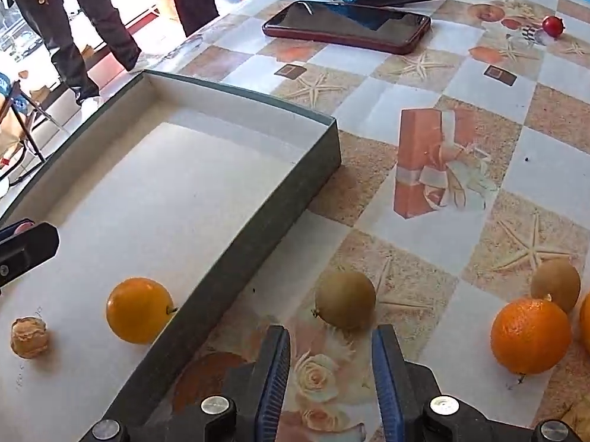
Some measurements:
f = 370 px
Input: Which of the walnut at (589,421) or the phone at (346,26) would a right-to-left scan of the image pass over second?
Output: the phone
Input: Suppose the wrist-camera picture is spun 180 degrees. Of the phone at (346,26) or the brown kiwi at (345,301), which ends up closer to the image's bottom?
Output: the phone
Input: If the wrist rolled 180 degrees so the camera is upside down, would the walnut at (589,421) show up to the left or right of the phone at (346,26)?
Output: left
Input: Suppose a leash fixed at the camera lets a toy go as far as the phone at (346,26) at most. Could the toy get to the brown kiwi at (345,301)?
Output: yes
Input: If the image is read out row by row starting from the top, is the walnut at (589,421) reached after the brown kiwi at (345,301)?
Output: yes
